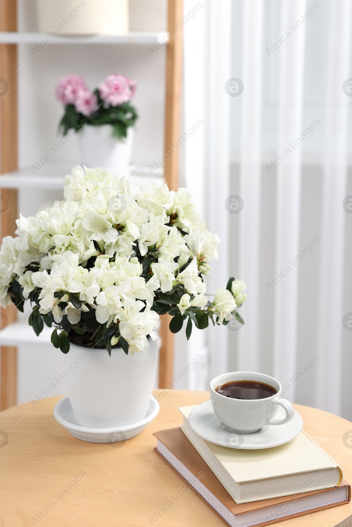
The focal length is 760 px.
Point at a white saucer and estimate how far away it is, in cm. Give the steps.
Pixel: (238, 439)
Edges: (188, 423), (297, 435)
Size in pixels = √((297 - 188)² + (435 - 423)²) = 110 px
Physical size ≈ 14.6 cm
Distance = focal length · physical size / size in pixels = 760 · 14.6 / 110 = 100.9 cm
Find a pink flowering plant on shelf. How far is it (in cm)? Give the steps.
Pixel: (97, 104)
Edges: (58, 99), (134, 108)
Size in pixels = √((134 - 58)² + (108 - 99)²) = 77 px
Physical size ≈ 17.2 cm
Distance = focal length · physical size / size in pixels = 760 · 17.2 / 77 = 169.8 cm
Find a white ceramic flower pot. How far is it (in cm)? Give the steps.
Pixel: (110, 384)
Edges: (66, 389), (154, 378)
Size in pixels = √((154 - 66)² + (389 - 378)²) = 89 px
Physical size ≈ 12.4 cm
Distance = focal length · physical size / size in pixels = 760 · 12.4 / 89 = 105.9 cm
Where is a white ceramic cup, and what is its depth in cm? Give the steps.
Pixel: (247, 407)
Edges: (210, 397), (293, 411)
Size in pixels = √((293 - 210)² + (411 - 397)²) = 84 px
Physical size ≈ 11.1 cm
Distance = focal length · physical size / size in pixels = 760 · 11.1 / 84 = 100.4 cm
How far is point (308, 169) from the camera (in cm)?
181.6
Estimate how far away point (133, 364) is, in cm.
105.8
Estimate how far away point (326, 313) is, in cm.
178.5
